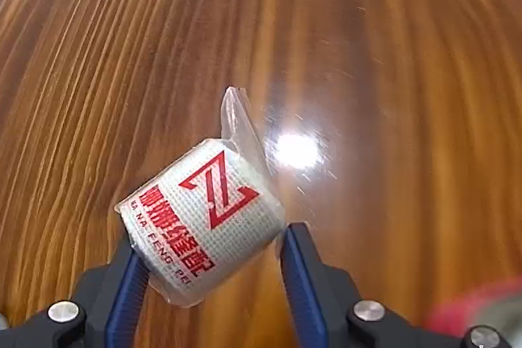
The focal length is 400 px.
Tell me the width of the white bandage roll at x=200, y=222 in the real world.
Answer: ~4.0 cm
How far away does the white bandage roll at x=200, y=222 sit from the point where this was shot?
Answer: ~10.5 cm
